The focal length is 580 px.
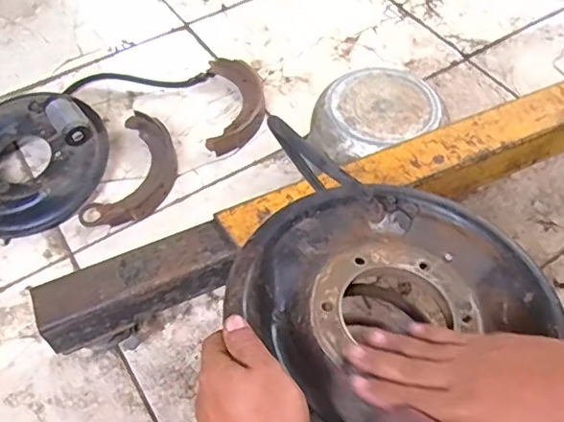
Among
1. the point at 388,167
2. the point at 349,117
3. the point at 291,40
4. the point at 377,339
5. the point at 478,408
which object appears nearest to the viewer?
the point at 478,408

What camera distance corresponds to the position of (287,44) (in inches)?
44.97

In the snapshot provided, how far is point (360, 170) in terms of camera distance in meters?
0.744

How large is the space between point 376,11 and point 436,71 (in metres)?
0.208

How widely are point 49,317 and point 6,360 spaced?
0.193 meters

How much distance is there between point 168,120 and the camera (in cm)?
102.6

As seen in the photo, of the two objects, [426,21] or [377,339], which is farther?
[426,21]

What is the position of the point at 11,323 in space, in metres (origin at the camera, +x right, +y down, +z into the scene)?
(-0.376, 0.156, 0.805)

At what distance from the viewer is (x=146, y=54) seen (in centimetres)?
113.9

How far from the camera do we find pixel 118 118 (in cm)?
102.1

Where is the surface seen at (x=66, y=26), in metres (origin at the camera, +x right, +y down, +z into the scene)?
(-0.438, -0.376, 1.179)

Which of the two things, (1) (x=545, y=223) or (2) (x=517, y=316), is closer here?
(2) (x=517, y=316)

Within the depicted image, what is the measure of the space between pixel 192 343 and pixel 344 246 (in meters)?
0.357

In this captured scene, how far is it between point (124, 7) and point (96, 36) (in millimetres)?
106

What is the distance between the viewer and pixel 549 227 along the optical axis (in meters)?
0.886

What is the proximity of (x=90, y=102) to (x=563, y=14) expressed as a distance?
950mm

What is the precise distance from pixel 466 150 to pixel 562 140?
6.06 inches

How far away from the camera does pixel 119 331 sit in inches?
27.20

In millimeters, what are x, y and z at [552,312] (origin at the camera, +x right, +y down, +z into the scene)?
(221, 83, 474)

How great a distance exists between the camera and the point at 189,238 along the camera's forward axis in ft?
2.259

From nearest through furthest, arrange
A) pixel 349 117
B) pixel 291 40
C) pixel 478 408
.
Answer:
1. pixel 478 408
2. pixel 349 117
3. pixel 291 40

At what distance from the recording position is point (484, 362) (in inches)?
15.23

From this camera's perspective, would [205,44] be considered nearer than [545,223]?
No
